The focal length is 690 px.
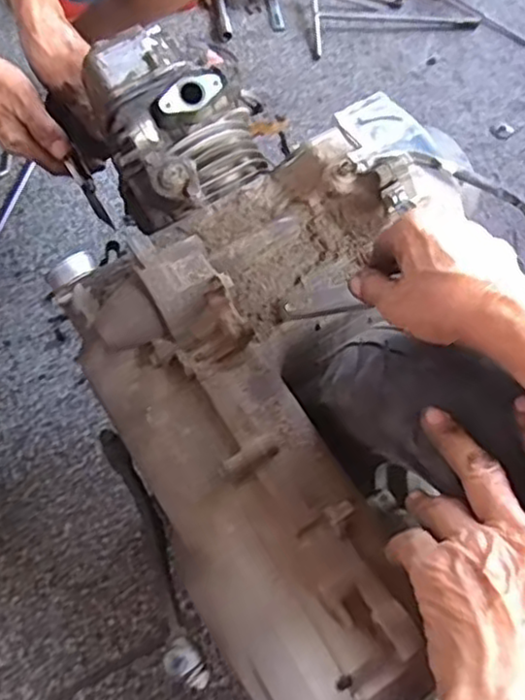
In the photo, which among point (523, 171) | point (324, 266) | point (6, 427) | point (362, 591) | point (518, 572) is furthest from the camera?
point (523, 171)

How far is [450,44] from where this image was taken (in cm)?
110.7

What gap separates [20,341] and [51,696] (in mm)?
364

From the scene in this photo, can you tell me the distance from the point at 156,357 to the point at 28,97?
315 mm

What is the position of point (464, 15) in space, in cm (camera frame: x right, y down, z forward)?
(35.2, -58.0, 113.8)

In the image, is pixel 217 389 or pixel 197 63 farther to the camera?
pixel 197 63

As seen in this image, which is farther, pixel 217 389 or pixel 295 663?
pixel 217 389

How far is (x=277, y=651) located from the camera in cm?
44.1

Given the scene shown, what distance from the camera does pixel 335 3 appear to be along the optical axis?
1.151 metres

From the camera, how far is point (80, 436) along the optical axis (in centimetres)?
76.9

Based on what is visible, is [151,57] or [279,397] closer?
[279,397]

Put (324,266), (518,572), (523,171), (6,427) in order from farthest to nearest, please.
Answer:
(523,171) > (6,427) > (324,266) > (518,572)

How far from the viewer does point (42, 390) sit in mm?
794

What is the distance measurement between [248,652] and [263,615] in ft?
0.080

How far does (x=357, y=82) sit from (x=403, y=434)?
0.811 m

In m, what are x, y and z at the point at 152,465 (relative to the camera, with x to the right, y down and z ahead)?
(-0.074, 0.076, 0.483)

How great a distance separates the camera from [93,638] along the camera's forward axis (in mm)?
683

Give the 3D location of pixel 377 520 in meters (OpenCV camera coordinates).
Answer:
(0.075, 0.109, 0.471)

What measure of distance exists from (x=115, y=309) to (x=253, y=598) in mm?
206

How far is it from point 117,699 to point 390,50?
0.973 metres

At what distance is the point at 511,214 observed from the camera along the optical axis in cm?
91.9

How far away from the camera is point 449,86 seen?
106.4cm

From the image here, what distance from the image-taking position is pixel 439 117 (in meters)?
1.027
